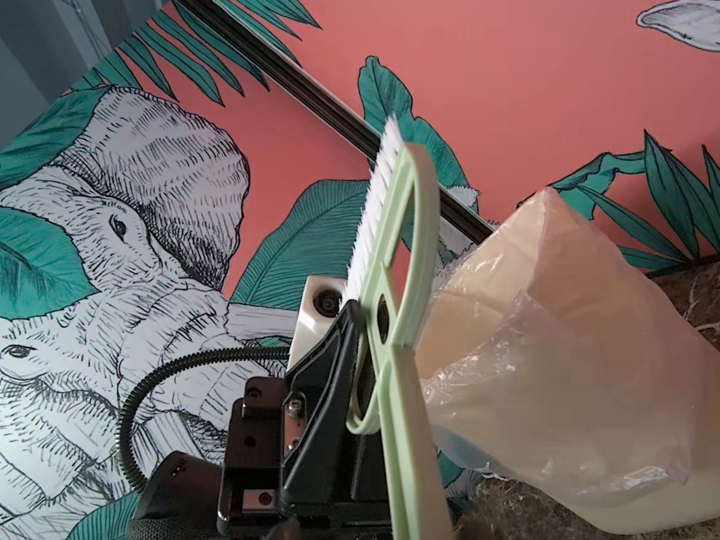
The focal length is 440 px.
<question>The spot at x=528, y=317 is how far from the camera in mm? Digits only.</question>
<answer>314</answer>
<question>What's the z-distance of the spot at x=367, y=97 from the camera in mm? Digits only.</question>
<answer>815</answer>
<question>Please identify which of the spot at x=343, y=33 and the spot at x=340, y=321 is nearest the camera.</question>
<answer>spot at x=340, y=321</answer>
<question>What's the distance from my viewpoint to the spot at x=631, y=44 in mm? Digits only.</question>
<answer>476</answer>
